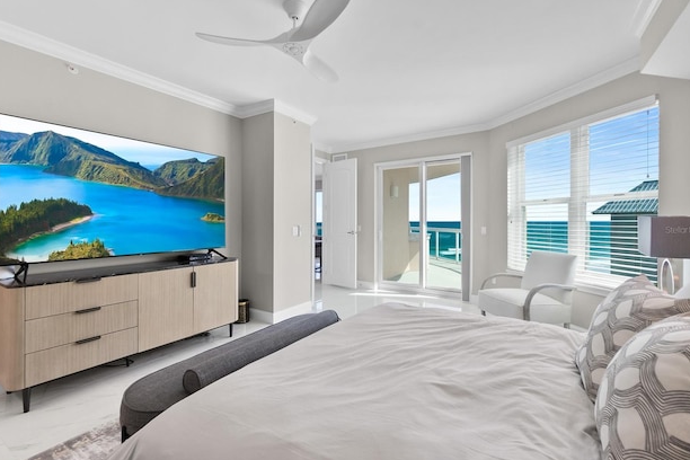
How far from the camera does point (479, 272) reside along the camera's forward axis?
4.80 meters

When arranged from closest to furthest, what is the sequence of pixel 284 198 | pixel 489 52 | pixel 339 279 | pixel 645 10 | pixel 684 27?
1. pixel 684 27
2. pixel 645 10
3. pixel 489 52
4. pixel 284 198
5. pixel 339 279

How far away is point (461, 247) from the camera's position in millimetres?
5020

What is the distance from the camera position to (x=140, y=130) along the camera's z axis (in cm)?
312

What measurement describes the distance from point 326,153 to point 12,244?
4547mm

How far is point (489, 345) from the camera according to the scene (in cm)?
149

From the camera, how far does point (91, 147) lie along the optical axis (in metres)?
2.62

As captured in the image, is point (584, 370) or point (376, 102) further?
point (376, 102)

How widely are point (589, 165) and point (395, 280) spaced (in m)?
3.27

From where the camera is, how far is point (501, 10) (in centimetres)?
217

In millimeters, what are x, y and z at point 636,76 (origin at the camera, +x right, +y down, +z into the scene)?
(2515, -1329, 2834)

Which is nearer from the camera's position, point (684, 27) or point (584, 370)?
point (584, 370)

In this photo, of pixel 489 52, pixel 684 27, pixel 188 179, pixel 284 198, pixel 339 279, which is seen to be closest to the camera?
pixel 684 27

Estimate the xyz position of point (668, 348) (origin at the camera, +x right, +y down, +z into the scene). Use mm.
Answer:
(764, 281, 777)

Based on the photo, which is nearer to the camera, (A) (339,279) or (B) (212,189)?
(B) (212,189)

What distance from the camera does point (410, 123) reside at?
15.2 feet

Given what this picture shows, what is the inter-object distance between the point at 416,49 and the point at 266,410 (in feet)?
8.93

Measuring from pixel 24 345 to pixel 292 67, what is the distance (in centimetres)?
282

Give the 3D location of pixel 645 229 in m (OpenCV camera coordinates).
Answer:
(1.74, 0.00, 1.90)

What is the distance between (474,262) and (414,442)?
14.4 ft

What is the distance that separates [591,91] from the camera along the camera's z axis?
3.24 metres

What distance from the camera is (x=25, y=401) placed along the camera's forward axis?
208 cm

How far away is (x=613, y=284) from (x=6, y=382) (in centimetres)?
480
